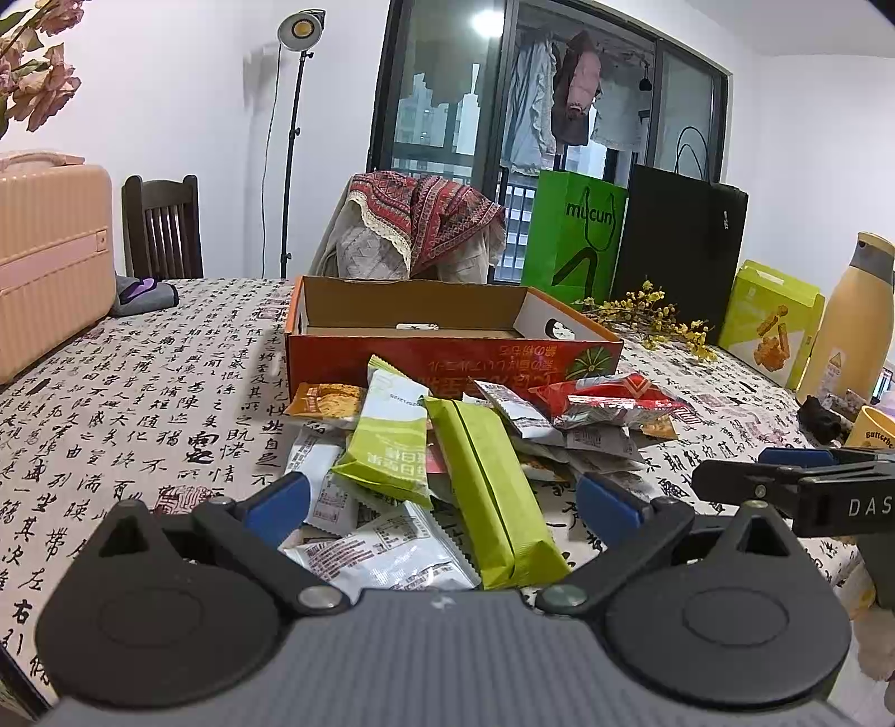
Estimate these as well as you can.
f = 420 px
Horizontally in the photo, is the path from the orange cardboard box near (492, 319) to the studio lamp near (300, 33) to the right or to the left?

left

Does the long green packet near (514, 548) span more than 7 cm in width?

no

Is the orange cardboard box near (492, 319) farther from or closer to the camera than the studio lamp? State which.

closer

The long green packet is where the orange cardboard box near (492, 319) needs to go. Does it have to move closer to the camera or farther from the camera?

closer

